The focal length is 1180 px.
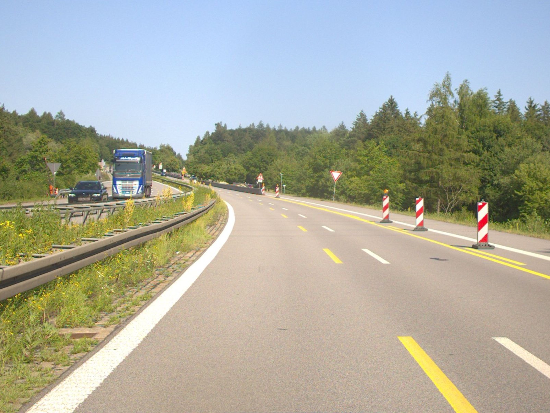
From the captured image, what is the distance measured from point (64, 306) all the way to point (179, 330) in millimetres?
1279

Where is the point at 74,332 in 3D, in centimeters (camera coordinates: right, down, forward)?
(-220, 138, 1299)

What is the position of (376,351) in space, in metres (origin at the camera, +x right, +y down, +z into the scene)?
(0.99, 1.39, 11.40)

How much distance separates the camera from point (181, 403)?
8.61 meters

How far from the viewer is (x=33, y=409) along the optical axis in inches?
329

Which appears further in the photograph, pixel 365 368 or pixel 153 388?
pixel 365 368

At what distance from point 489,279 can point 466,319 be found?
627 cm

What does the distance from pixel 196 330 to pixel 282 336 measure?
1.05m

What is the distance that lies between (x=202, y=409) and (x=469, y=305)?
7.99 metres

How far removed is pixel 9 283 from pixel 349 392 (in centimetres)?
338

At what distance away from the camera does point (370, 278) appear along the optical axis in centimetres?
2021

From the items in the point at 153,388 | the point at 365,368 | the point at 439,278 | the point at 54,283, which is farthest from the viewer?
the point at 439,278

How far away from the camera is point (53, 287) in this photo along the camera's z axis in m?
12.8

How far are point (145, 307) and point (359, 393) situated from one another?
6.76 m

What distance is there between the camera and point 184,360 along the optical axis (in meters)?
10.8

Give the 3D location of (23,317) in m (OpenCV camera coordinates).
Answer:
(-2.34, 1.03, 11.02)

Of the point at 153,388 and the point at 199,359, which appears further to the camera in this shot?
the point at 199,359

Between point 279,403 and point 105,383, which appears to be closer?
point 279,403

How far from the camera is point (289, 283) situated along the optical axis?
759 inches

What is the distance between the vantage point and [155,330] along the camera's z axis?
12.9 m

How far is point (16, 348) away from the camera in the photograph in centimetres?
1052

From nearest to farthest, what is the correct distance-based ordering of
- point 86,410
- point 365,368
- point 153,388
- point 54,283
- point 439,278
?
point 86,410
point 153,388
point 365,368
point 54,283
point 439,278

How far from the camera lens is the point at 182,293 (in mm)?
17375
